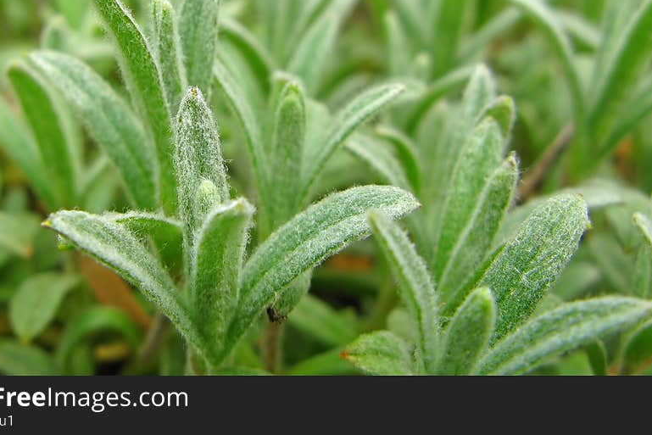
Input: Is the brown stem at (544, 164) farther from the camera than the green leaf at (136, 71), or is it the other way around?
Output: The brown stem.
Input: How far away from the viewer does the plant stem at (273, 346) sit? Roughly is fine.
Output: 135 millimetres.
Input: To grasp the brown stem at (544, 164), what opening width is needed? Roughly is fine.
Output: 2 millimetres.
